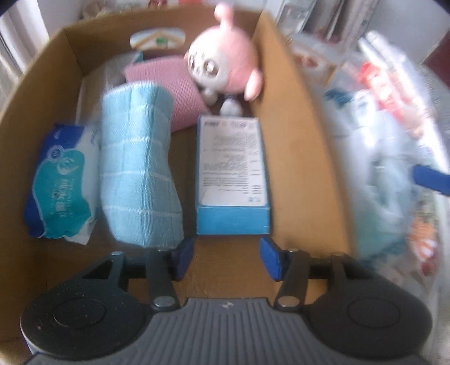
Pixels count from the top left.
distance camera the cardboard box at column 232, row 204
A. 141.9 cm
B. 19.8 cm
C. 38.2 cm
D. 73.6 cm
B

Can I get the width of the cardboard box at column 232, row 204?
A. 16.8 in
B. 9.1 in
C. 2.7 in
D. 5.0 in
C

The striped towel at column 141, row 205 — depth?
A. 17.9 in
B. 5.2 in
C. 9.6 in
B

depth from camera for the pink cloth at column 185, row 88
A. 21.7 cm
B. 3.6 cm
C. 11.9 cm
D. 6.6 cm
A

